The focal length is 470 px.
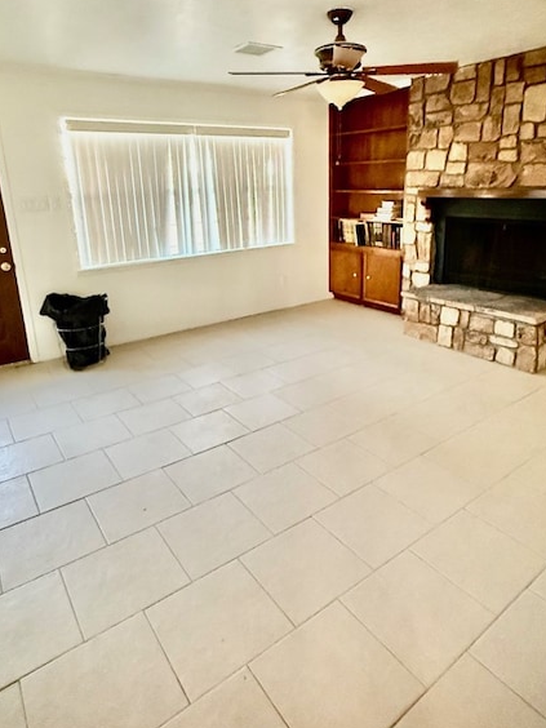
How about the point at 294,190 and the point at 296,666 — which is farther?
the point at 294,190

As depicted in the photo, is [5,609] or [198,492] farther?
[198,492]

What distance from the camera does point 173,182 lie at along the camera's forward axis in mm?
4542

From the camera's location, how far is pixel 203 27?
8.77 ft

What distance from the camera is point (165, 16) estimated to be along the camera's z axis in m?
2.47

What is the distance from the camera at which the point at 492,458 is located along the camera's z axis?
8.87ft

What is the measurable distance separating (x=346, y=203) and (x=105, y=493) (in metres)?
4.66

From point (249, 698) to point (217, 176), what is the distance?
4433mm

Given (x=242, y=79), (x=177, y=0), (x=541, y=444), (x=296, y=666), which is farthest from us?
(x=242, y=79)

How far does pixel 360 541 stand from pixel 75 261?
351 cm

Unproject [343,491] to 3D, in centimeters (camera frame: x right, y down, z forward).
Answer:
(37, 63, 250)

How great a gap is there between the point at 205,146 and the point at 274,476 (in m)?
3.55

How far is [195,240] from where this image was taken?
4.87 m

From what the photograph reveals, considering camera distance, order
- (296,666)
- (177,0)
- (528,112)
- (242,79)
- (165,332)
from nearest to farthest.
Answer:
(296,666)
(177,0)
(528,112)
(242,79)
(165,332)

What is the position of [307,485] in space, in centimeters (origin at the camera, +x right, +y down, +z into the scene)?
(18, 61, 255)

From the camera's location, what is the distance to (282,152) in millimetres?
5180

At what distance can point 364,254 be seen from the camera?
5.46 metres

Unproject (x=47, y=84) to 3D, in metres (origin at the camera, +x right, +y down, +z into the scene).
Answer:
(-1.90, -2.36, 3.71)

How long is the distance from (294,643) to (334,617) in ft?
0.58

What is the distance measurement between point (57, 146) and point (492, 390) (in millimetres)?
4083

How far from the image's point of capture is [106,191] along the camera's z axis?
13.9ft

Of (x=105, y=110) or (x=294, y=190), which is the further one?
(x=294, y=190)

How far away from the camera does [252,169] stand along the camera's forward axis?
5013 millimetres
